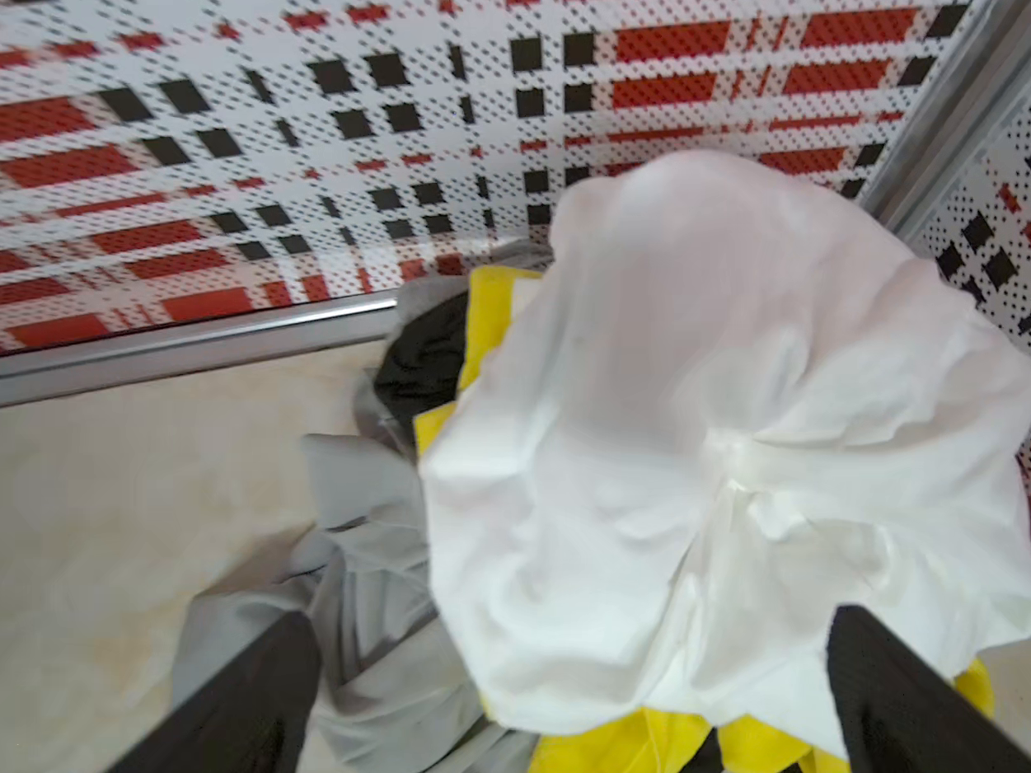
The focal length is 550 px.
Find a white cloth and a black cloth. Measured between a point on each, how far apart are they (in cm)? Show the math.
White cloth: pixel (730, 438), depth ≈ 19.5 cm
Black cloth: pixel (417, 377), depth ≈ 32.5 cm
Difference in the image plane ≈ 14.8 cm
Depth difference = 32.5 − 19.5 = 13.0 cm
Straight-line distance = √(difference in the image plane² + depth difference²) = √(14.8² + 13.0²) = 19.7 cm
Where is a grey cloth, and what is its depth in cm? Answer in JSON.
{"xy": [400, 720], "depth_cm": 28.4}
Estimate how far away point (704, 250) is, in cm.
20.9
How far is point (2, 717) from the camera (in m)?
0.313
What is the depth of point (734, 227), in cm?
21.2
